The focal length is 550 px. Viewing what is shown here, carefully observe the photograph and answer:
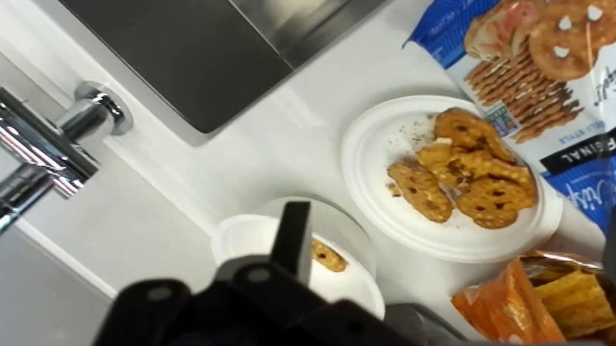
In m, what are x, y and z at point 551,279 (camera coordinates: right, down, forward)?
(0.166, 0.073, 0.361)

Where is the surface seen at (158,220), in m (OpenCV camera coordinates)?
(-0.145, 0.046, 0.549)

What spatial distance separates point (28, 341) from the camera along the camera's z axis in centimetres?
46.5

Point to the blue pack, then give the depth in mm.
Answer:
(582,81), 219 mm

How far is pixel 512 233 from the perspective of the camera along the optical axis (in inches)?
14.59

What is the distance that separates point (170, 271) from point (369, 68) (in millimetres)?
305

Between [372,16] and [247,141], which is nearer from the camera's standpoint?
[372,16]

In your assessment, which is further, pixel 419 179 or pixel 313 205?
pixel 313 205

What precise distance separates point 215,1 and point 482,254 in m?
0.38

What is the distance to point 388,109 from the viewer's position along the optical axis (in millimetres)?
348

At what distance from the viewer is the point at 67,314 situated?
1.598ft

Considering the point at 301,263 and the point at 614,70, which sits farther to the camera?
the point at 614,70

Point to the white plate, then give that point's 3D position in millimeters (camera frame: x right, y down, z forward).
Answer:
(367, 189), at (45, 12, 409)

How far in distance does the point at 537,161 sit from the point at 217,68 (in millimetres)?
363

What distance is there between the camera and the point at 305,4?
54.5 cm

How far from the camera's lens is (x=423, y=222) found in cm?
41.2

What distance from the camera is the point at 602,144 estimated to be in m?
0.23

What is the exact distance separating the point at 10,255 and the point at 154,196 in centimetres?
13.0

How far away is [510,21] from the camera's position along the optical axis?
233 mm
